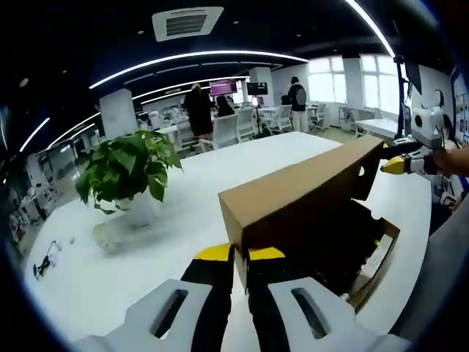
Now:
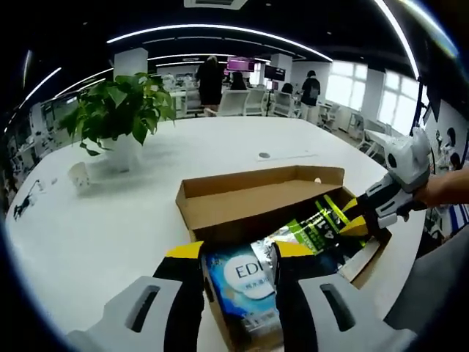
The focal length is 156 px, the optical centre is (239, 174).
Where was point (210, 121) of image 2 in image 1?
[211, 155]
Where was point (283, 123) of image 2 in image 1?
[280, 141]
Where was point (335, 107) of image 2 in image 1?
[322, 106]
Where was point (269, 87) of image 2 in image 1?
[255, 103]
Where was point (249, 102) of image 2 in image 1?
[240, 123]
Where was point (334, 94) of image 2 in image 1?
[317, 93]
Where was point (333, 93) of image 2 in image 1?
[316, 93]
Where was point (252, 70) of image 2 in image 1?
[235, 91]
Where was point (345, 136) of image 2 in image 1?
[339, 132]
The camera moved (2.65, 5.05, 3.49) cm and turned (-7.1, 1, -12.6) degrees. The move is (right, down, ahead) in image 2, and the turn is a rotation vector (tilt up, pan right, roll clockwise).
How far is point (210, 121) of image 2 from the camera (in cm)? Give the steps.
Match in image 1: (211, 155)
Lens distortion: small
Without the rotation = (211, 155) rotated by (7.1, -1, 12.6) degrees = (215, 129)
Disparity in y = 129 - 121 = 8 px, too small to triangulate
Estimated depth: about 88.6 cm
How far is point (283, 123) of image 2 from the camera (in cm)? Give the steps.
Match in image 1: (280, 141)
Lens distortion: small
Without the rotation = (280, 141) rotated by (7.1, -1, 12.6) degrees = (287, 130)
Disparity in y = 130 - 123 = 7 px, too small to triangulate
Estimated depth: about 97.0 cm
